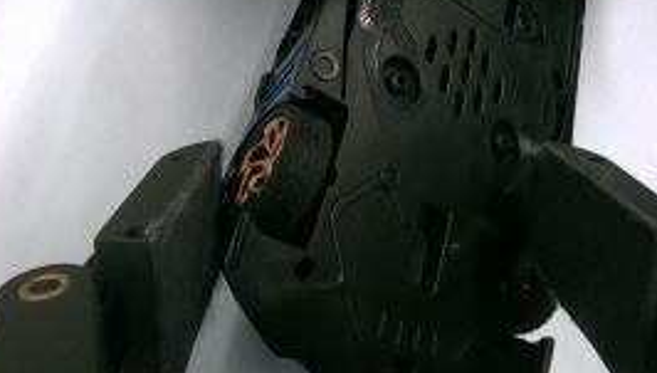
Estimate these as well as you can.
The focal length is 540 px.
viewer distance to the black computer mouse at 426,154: 3.5 inches.
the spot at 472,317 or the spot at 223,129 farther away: The spot at 223,129.
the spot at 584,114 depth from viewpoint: 5.9 inches.
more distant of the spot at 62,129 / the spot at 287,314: The spot at 62,129.
